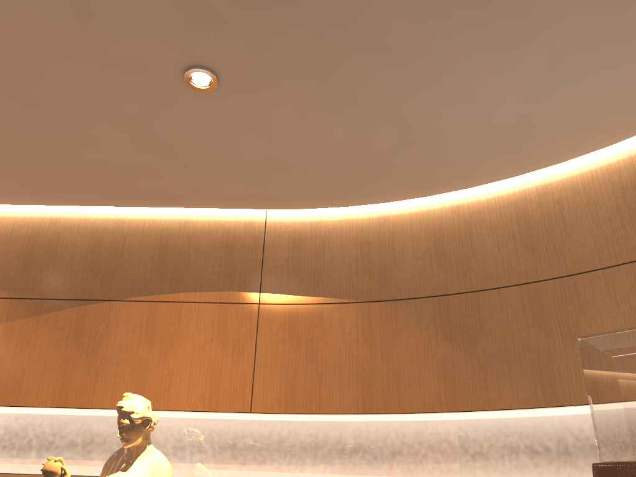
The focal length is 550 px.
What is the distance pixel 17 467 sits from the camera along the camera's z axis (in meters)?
3.46

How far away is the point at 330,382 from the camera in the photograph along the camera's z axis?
3613mm

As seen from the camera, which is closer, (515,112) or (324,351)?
(515,112)

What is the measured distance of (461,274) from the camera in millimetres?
3655

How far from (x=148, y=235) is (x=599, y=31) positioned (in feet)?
10.4

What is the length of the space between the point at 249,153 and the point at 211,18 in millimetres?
1065

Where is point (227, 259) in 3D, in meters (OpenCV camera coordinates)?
(-0.67, 0.15, 4.06)

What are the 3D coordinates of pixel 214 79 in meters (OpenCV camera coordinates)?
(-0.54, -0.83, 2.86)

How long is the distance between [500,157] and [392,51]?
1.17 meters

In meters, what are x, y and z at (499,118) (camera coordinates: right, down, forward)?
(1.03, -0.68, 3.11)

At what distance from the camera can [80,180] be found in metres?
3.83

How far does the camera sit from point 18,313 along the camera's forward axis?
12.8ft

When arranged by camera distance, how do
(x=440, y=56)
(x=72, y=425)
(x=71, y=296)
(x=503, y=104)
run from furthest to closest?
(x=71, y=296) → (x=72, y=425) → (x=503, y=104) → (x=440, y=56)

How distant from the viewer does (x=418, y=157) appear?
11.4 feet

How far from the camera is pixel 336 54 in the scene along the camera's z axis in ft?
8.87

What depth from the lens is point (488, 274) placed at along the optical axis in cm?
357

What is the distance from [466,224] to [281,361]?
1.57 meters

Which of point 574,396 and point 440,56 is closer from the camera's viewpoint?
point 440,56

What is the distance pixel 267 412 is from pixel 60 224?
7.05ft

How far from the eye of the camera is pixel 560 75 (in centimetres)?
279

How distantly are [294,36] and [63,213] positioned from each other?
2.59m

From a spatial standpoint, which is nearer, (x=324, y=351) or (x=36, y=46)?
(x=36, y=46)

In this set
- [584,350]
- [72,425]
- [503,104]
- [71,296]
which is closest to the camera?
[584,350]
